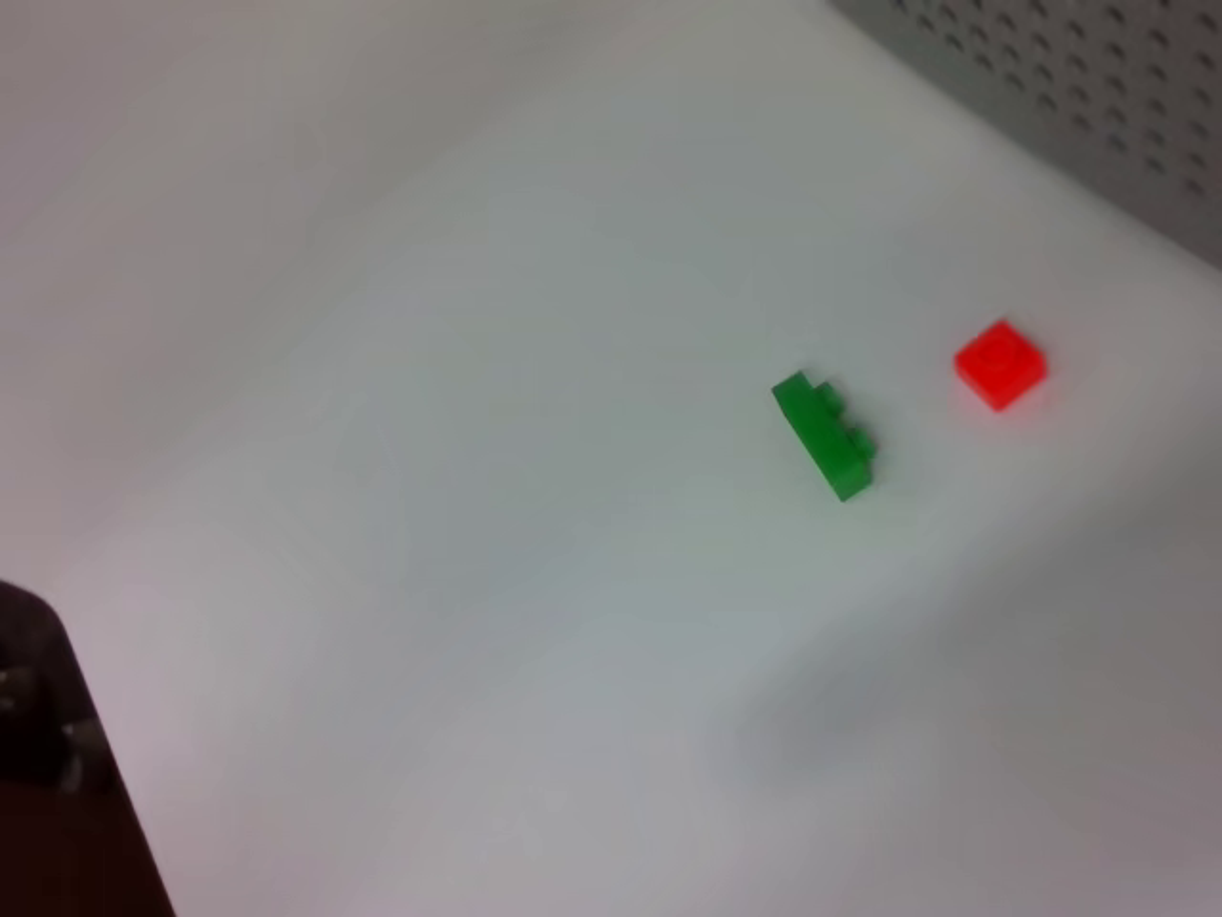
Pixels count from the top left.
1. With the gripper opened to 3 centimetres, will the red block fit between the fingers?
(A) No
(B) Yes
(B)
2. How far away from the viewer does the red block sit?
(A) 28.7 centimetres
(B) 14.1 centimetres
(A)
